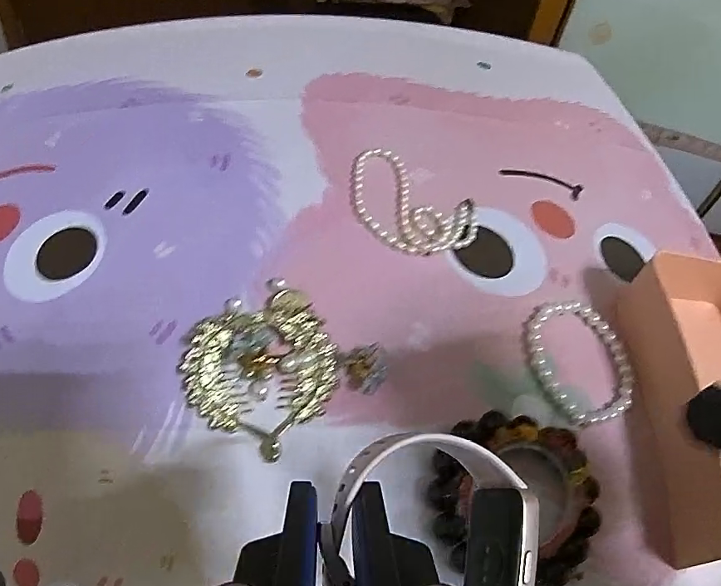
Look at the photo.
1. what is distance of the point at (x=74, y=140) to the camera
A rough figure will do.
0.32 m
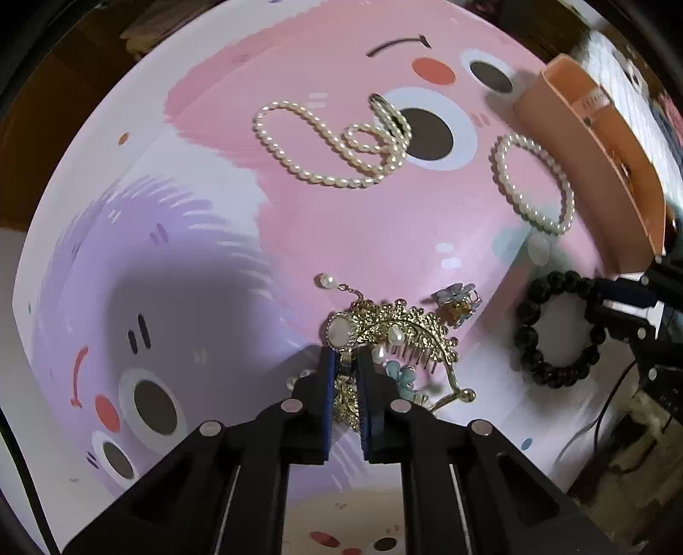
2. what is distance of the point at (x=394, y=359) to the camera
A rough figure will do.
0.13 m
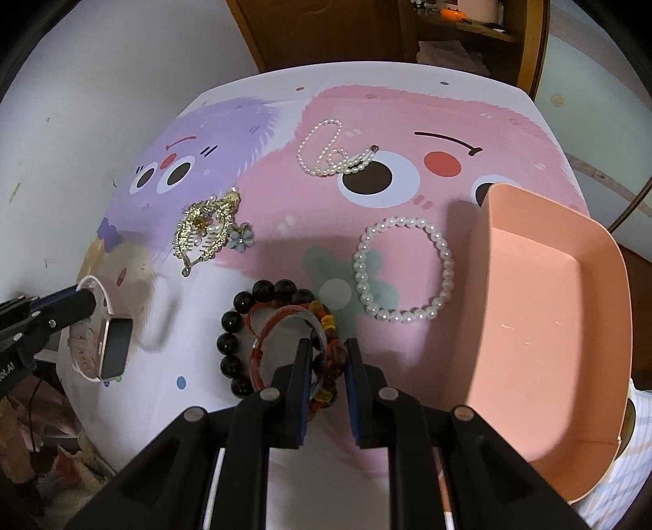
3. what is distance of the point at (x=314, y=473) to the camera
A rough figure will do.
0.12 m
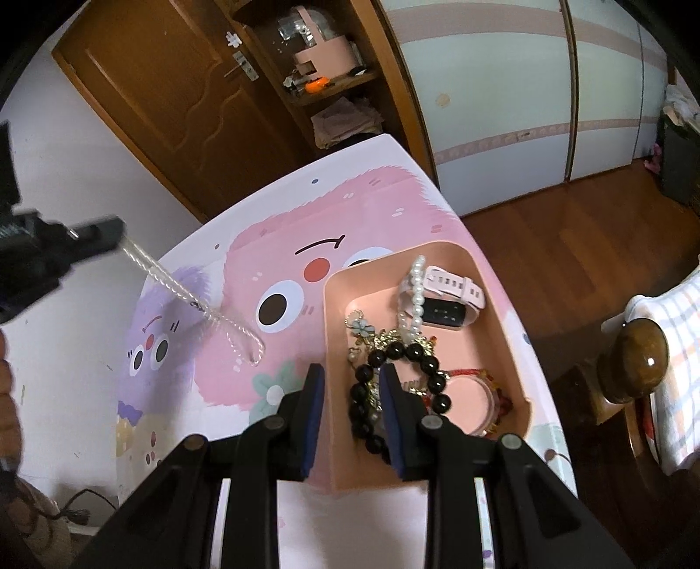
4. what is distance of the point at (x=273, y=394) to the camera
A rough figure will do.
0.25 m
